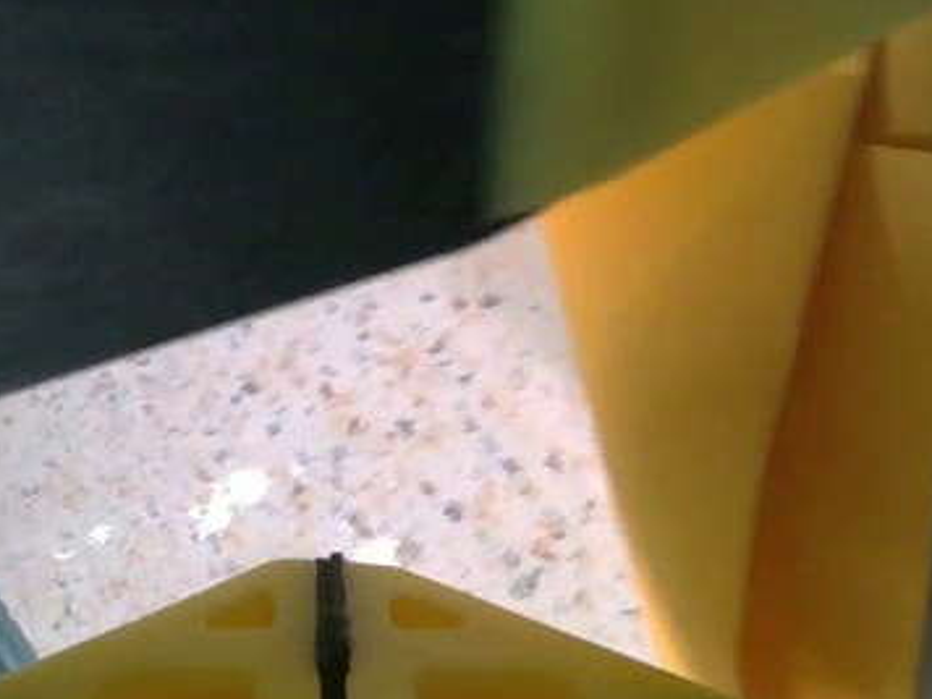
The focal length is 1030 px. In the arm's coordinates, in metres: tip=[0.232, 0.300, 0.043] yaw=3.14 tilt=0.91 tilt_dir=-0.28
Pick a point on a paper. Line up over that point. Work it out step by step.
Paper: at (857, 464)
Going straight down, the gripper lands at: (583, 489)
Error right in the picture: about 0.029 m
Error up in the picture: about 0.015 m
Picture right, in the arm's axes = (cos(yaw), sin(yaw)) = (cos(3.14), sin(3.14)) = (-1.000, 0.002)
Picture up, in the arm's axes = (-sin(yaw), cos(yaw)) = (-0.002, -1.000)
Move = error right * picture right + error up * picture up = 0.029 * (-1.000, 0.002) + 0.015 * (-0.002, -1.000) = (-0.029, -0.015) m
New position = tip + move = (0.232, 0.300) + (-0.029, -0.015) = (0.203, 0.285) m
Length of the move = sqrt((-0.029)^2 + (-0.015)^2) = 0.033 m
Lined up before moving (within 0.02 m)? 0.033 >= 0.02, so no
